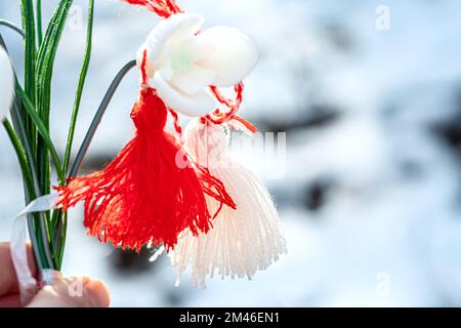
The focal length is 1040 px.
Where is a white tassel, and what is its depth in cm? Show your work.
Position in the image: (231, 227)
Edges: (216, 126), (237, 276)
Apparent span = √((237 - 216)² + (276 - 126)²) = 151 px
Real span ≈ 3.2 cm
Depth = focal length · real span / apparent span = 1040 · 3.2 / 151 = 22.0 cm
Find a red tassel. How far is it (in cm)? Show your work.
Position in the image: (142, 188)
Edges: (118, 245), (165, 108)
Apparent span = √((165 - 118)² + (245 - 108)²) = 145 px
Real span ≈ 2.9 cm
Depth = focal length · real span / apparent span = 1040 · 2.9 / 145 = 20.8 cm
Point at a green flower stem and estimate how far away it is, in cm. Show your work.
Position in the image: (99, 117)
Edges: (69, 176), (131, 60)
Apparent span = √((131 - 69)² + (176 - 60)²) = 132 px
Real span ≈ 2.7 cm
Depth = focal length · real span / apparent span = 1040 · 2.7 / 132 = 21.3 cm
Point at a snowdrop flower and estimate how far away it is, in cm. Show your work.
Position in the image: (195, 62)
Edges: (138, 64), (256, 55)
Apparent span = √((256 - 138)² + (64 - 55)²) = 118 px
Real span ≈ 2.3 cm
Depth = focal length · real span / apparent span = 1040 · 2.3 / 118 = 20.3 cm
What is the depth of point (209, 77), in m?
0.206
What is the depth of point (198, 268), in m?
0.223
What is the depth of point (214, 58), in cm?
20.7
